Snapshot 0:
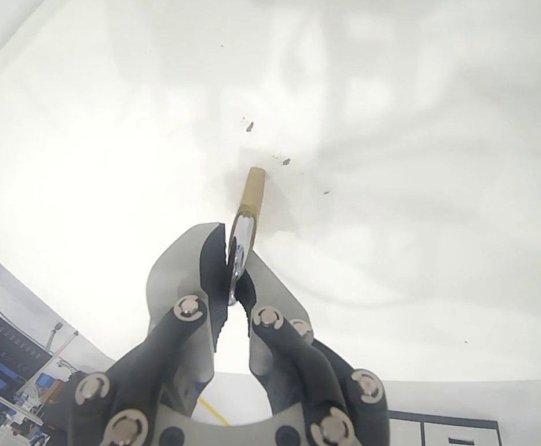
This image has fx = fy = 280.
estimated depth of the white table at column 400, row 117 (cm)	11.7
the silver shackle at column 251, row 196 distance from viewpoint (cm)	12.3
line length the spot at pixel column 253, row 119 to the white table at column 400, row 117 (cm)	6.0
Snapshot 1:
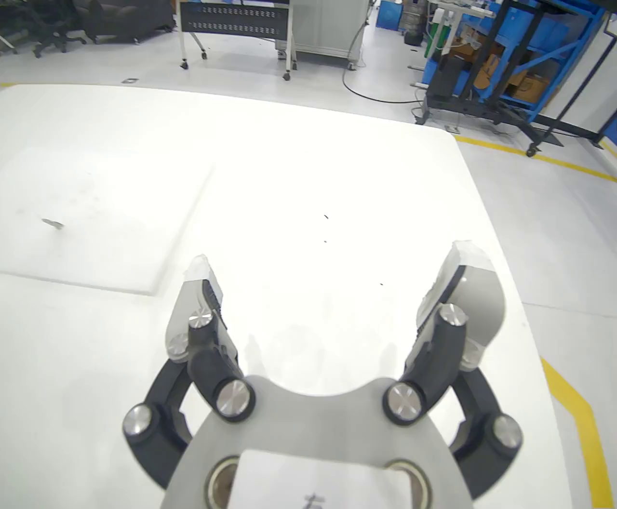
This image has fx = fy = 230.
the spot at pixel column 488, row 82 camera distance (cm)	205.2
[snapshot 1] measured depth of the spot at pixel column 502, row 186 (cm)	144.1
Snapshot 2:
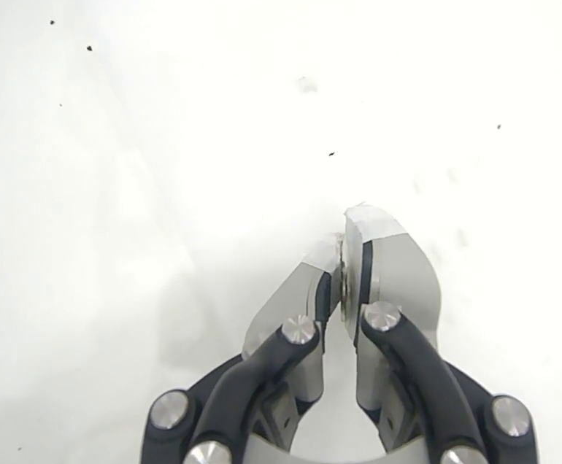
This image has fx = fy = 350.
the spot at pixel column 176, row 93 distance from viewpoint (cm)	15.2
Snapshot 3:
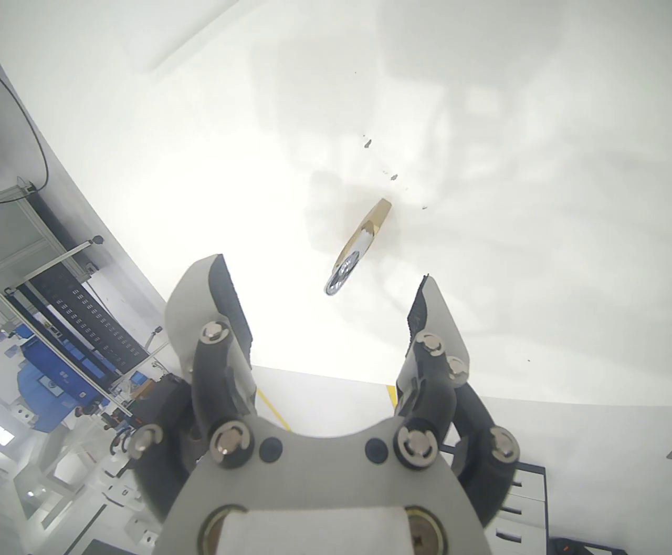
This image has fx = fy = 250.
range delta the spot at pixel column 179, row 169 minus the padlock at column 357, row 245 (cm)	7.7
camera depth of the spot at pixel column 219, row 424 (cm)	6.3
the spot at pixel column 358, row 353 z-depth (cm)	24.8
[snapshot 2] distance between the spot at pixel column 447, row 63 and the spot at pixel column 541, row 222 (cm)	8.2
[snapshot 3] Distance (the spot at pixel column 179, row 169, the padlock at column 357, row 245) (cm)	17.1
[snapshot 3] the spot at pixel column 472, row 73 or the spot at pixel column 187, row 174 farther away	spot at pixel column 187, row 174
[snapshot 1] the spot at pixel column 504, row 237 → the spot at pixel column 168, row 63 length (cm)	349.4
